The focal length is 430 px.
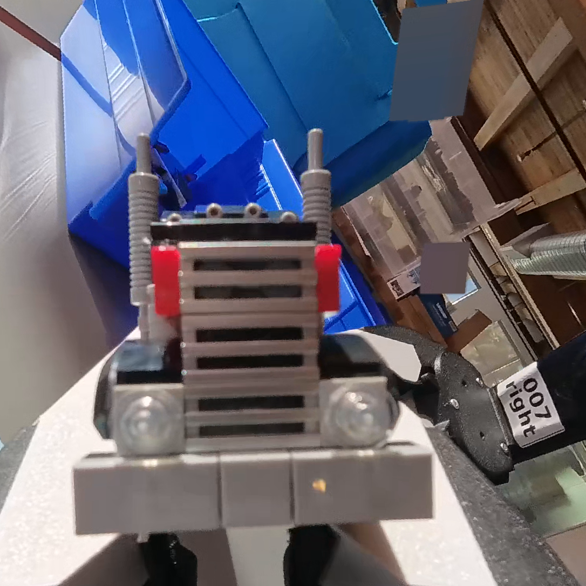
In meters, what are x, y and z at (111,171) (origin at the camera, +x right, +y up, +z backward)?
(-0.095, 0.061, -0.229)

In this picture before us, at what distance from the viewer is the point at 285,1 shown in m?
0.58

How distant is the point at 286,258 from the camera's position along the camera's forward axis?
0.212ft

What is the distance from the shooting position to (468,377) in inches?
10.29

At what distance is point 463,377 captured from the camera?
257 mm

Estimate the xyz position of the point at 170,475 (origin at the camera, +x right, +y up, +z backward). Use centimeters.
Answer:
(-1.6, -2.3, -5.0)

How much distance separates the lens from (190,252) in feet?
0.20

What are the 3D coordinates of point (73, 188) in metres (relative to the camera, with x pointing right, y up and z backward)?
(-0.130, 0.060, -0.256)

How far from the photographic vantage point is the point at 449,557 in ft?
0.21

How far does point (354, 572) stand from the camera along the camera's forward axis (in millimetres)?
62

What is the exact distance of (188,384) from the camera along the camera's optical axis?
0.185 feet

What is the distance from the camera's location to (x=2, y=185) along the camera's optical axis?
214mm
